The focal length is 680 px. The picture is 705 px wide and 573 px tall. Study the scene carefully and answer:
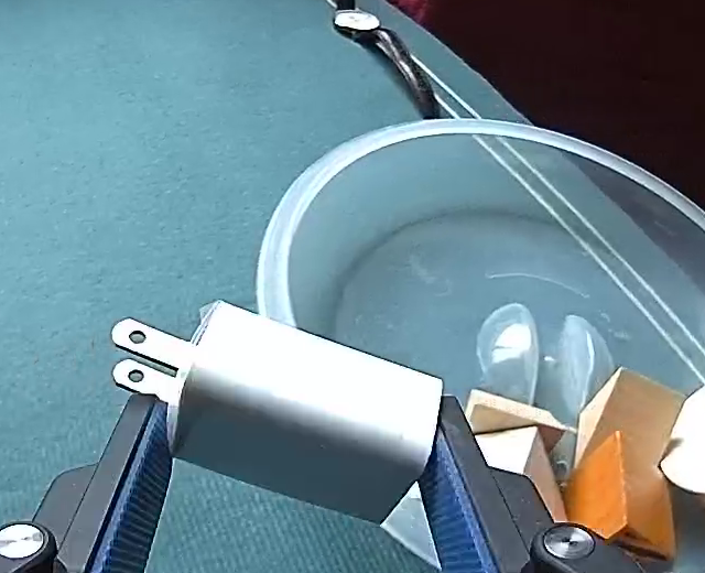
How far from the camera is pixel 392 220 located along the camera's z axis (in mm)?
288

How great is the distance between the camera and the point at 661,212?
0.303 meters

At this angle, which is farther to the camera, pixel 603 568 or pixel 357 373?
pixel 357 373

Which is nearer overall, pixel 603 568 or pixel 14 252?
pixel 603 568

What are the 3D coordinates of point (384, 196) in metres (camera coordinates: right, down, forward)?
(0.014, -0.037, 0.282)

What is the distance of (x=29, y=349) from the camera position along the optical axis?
21.0 centimetres

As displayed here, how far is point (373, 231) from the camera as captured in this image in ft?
0.918

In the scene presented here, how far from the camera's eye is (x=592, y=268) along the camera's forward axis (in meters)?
0.302

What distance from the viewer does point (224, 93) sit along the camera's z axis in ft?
1.118

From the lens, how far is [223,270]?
10.02 inches

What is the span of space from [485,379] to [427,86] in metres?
0.190

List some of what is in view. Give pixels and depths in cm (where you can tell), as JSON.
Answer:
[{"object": "wristwatch", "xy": [377, 40], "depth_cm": 41.2}, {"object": "white plug charger", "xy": [305, 425], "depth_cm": 10.7}, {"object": "clear bowl", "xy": [619, 177]}]

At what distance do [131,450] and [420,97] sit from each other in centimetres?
30.3

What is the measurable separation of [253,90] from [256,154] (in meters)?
0.057

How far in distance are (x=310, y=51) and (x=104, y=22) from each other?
12.9cm

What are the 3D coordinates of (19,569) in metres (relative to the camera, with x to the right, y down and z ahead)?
(-0.040, 0.035, 0.070)

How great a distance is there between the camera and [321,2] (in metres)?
0.445

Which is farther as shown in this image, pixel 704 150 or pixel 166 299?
pixel 704 150
